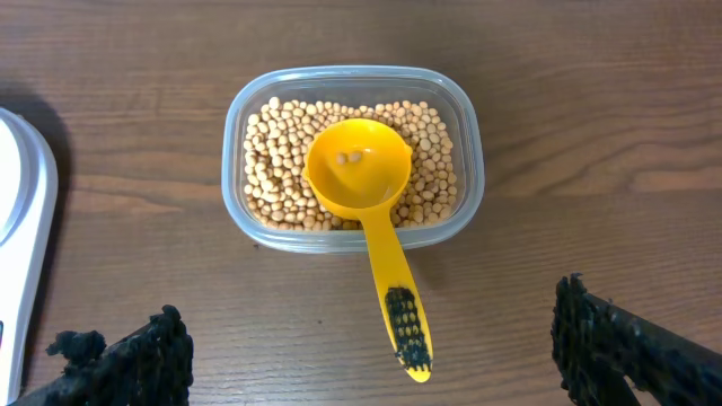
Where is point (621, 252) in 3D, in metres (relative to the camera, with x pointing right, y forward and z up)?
(0.217, 0.298, -0.042)

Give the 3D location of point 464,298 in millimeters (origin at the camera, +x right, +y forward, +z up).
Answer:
(82, 281, -75)

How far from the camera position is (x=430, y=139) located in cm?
25.9

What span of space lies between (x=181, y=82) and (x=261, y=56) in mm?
73

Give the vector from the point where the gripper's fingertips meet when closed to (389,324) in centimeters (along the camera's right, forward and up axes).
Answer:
(1.7, 9.8, -3.0)

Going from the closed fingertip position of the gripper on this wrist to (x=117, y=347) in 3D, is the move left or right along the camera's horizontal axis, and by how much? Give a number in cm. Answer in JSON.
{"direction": "left", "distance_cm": 4.9}

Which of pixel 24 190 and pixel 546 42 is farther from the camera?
pixel 546 42

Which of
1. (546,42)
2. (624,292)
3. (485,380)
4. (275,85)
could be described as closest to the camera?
(275,85)

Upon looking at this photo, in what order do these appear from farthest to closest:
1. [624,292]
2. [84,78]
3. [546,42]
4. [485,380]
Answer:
1. [546,42]
2. [84,78]
3. [624,292]
4. [485,380]

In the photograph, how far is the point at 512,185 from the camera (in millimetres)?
308

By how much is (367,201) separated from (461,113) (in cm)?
8.5

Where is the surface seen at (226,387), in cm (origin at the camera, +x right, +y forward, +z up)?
(-9.3, 25.8, -13.3)

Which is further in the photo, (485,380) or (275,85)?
(485,380)

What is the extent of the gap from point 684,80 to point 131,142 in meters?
0.51

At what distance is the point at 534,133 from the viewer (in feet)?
1.06

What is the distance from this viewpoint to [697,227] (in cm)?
30.8

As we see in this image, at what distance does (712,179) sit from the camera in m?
0.32

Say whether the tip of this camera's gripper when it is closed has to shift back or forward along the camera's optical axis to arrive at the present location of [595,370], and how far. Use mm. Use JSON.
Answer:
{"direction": "back", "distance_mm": 26}

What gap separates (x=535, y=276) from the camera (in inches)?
11.36

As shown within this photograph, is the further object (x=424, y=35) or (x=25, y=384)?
(x=424, y=35)

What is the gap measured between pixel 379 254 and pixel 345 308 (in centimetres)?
9.0

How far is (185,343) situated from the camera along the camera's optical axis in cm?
9.6

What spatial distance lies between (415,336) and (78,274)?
25.6 centimetres

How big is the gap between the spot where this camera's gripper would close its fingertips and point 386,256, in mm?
110

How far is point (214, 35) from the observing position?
33.3cm

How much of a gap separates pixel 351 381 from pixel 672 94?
0.39 meters

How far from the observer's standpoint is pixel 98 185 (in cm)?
29.2
